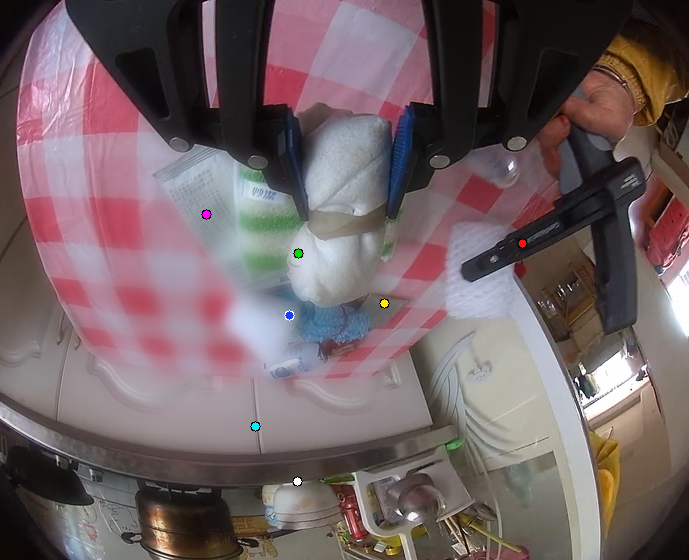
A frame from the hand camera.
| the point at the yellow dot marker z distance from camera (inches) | 12.9 |
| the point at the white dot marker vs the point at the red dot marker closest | point at the red dot marker |
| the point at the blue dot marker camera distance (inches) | 8.6 |
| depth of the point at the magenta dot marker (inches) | 6.8 |
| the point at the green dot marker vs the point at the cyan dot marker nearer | point at the green dot marker |
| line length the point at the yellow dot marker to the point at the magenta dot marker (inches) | 9.1 |
